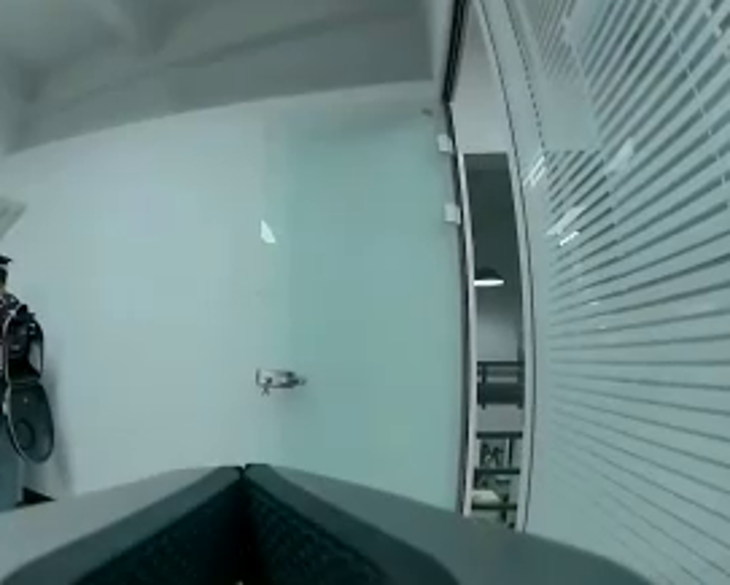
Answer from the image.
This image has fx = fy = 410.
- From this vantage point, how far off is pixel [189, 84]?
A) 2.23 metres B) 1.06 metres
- A
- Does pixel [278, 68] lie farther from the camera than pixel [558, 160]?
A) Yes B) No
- A
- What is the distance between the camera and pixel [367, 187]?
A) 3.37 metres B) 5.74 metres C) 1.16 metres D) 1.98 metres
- D
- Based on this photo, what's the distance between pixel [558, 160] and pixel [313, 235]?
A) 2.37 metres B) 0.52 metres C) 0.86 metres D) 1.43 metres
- D
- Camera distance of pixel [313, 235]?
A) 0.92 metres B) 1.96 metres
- B
